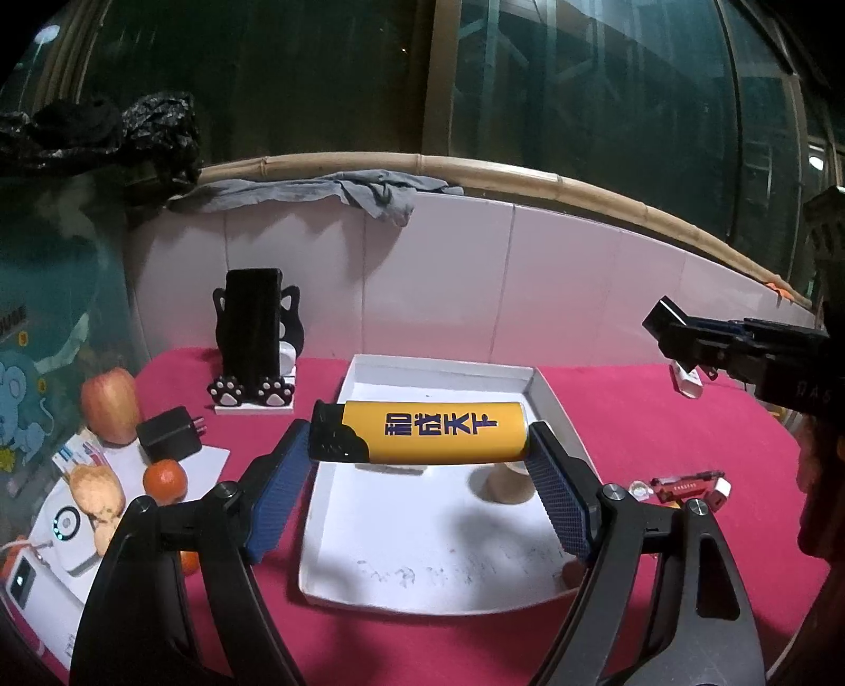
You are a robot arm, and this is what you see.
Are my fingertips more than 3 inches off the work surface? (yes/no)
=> Yes
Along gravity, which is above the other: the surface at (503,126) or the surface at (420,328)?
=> It's the surface at (503,126).
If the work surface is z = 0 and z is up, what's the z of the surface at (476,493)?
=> It's 0.0 inches up.
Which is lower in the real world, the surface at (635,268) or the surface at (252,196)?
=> It's the surface at (635,268).
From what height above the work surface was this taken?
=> It's 9.7 inches up.
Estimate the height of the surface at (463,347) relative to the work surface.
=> Its height is 0.9 inches.
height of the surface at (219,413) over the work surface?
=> Its height is 0.0 inches.
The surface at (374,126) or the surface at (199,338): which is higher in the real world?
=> It's the surface at (374,126).
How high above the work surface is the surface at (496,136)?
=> Its height is 14.5 inches.
